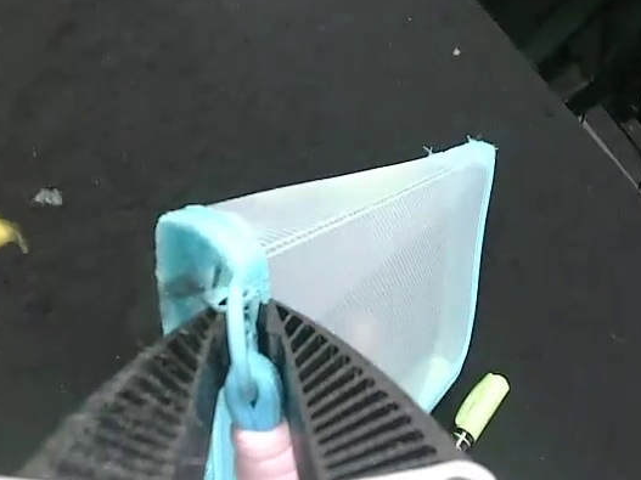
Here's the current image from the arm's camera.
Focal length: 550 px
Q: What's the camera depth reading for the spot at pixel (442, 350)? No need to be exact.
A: 33 centimetres.
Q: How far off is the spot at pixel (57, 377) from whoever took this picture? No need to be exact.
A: 25 centimetres.
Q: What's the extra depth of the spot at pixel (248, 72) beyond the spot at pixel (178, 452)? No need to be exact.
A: 25 centimetres.
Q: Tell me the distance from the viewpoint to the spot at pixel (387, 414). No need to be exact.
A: 9 centimetres.
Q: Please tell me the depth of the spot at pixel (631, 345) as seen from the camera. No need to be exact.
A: 37 centimetres.
